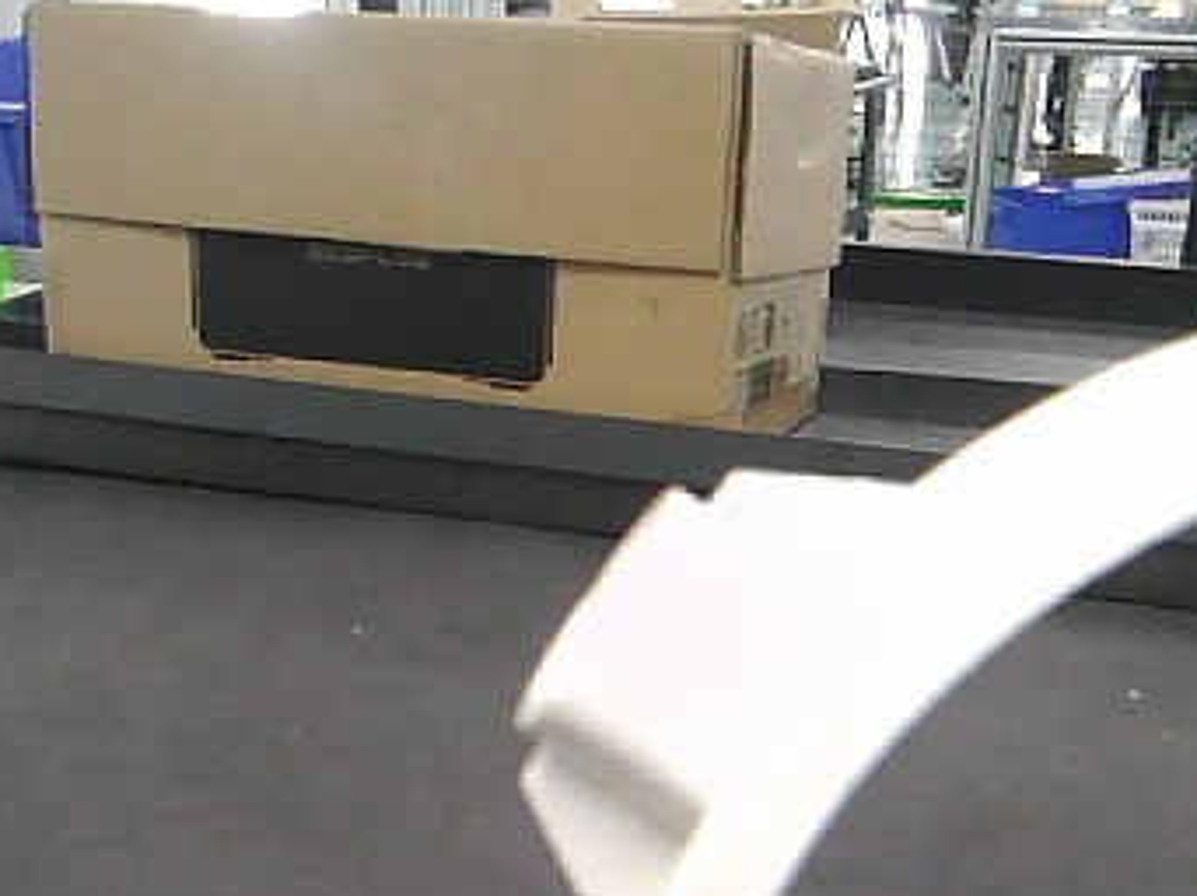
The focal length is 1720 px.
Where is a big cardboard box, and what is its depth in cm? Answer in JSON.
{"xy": [446, 208], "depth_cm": 100.6}
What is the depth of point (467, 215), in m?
1.00
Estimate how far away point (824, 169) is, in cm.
107.9
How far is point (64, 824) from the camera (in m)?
0.73
